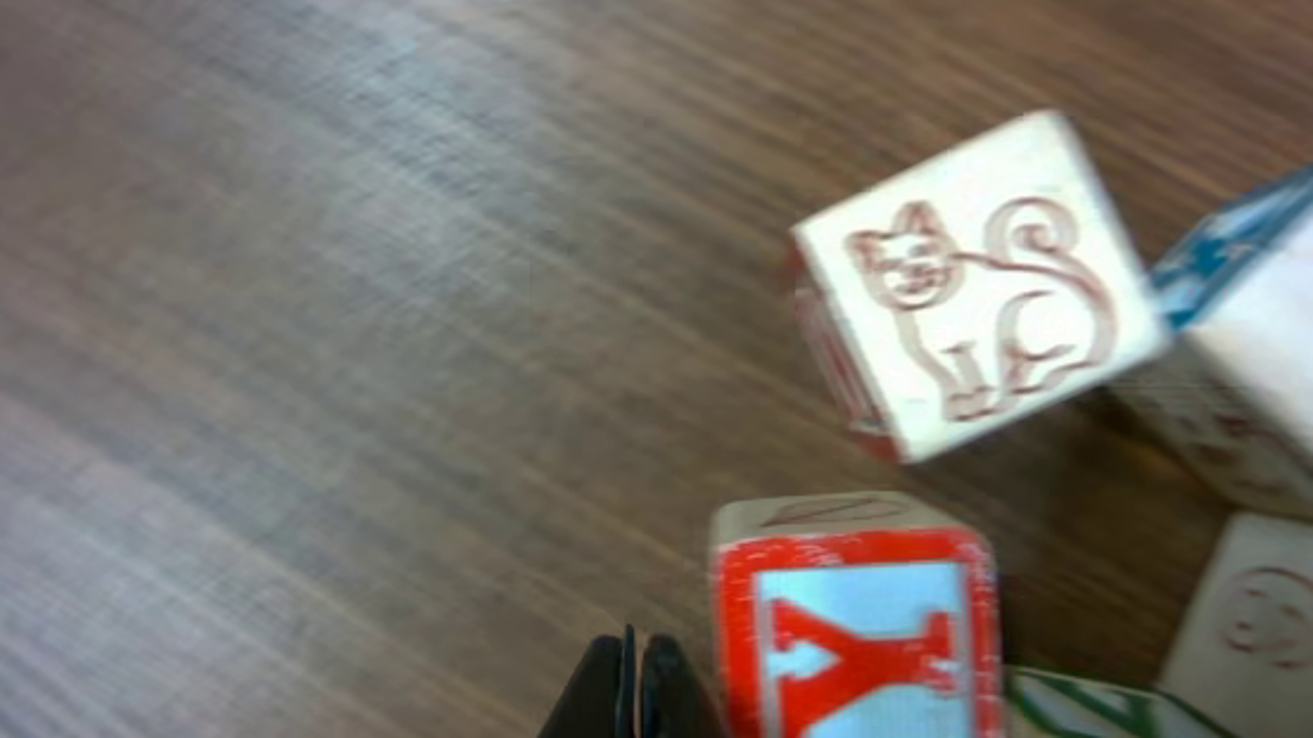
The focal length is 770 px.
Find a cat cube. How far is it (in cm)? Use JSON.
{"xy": [972, 293], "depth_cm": 8.3}
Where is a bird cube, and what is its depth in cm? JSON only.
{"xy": [1269, 399], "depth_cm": 8.0}
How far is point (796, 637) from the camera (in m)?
0.084
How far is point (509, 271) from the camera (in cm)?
12.0
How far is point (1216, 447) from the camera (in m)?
0.096
